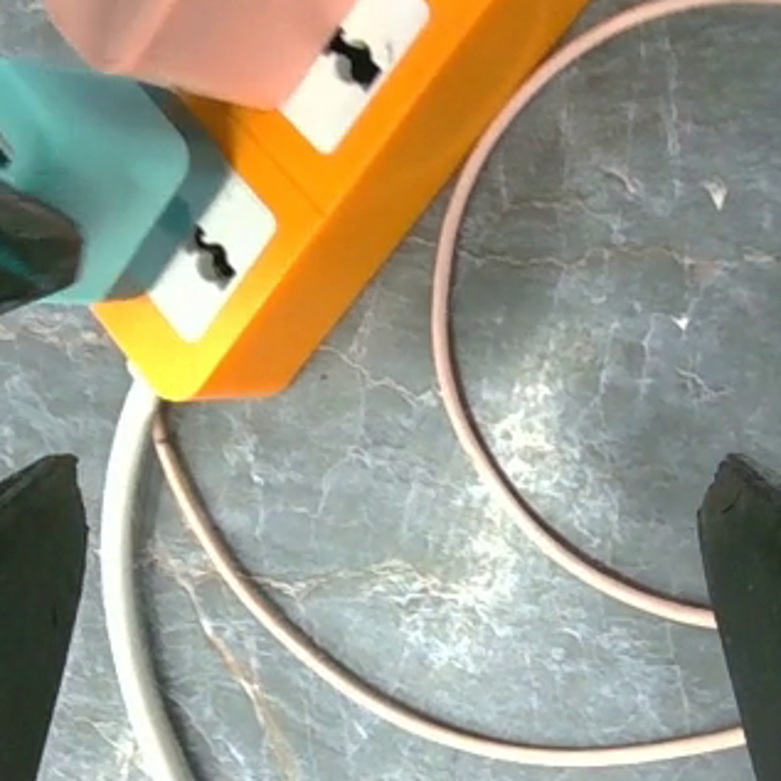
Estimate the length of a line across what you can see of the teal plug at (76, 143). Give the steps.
True size: about 4.6 cm
Edges: (16, 60), (165, 265)
Size in the image = sqrt((165 - 16)^2 + (265 - 60)^2) = 253 px
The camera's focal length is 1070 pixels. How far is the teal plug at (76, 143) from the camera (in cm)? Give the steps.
Distance = focal length * true size / size in the image = 1070 * 4.6 / 253 = 19.5 cm
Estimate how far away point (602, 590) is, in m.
0.21
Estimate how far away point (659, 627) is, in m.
0.20
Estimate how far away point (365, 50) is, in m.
0.19
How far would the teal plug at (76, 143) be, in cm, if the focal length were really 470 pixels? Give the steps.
Distance = focal length * true size / size in the image = 470 * 4.6 / 253 = 8.5 cm
